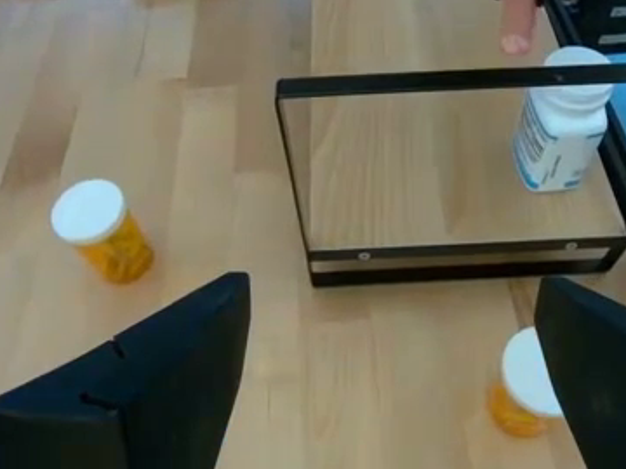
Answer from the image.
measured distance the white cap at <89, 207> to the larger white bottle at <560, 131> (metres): 0.286
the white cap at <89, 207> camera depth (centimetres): 34.8
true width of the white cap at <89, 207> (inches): 1.8
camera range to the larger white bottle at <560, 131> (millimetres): 320
